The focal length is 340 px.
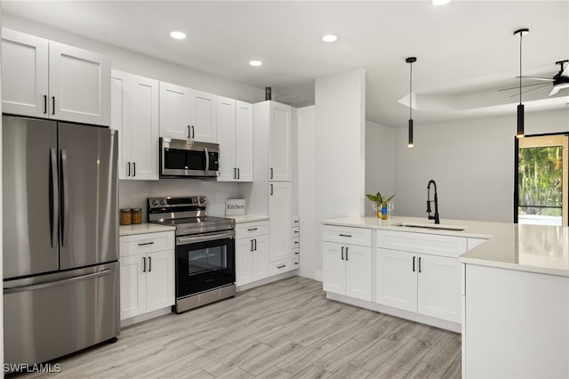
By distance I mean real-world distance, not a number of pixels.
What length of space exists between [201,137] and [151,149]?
0.64 meters

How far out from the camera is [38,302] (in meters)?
2.42

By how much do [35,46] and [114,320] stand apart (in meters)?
2.21

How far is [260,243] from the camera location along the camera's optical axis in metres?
4.44

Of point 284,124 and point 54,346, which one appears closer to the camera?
point 54,346

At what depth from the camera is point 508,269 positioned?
1.58m

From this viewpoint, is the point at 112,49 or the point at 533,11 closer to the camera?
the point at 533,11

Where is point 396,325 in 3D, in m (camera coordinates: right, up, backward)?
(1.06, -1.29, -3.25)

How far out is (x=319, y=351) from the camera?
2.71 metres

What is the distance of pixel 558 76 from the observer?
3.80m

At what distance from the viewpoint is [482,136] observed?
22.7 ft

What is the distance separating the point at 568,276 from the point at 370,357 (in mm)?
1605

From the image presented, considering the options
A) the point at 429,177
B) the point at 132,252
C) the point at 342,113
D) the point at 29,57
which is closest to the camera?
the point at 29,57

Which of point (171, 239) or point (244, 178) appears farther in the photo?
point (244, 178)

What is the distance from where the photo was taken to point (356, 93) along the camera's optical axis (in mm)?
4184

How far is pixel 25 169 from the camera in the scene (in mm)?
2375

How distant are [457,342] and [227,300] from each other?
2367mm

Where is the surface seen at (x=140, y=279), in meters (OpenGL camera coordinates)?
(-1.34, -0.84, -3.19)

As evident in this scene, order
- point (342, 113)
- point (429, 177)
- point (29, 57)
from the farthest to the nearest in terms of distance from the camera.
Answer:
point (429, 177), point (342, 113), point (29, 57)

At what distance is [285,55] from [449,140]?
5068 mm

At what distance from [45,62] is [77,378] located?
2.28 metres

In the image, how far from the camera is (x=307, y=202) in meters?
4.93

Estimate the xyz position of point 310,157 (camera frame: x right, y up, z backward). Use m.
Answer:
(0.38, 0.47, -4.90)
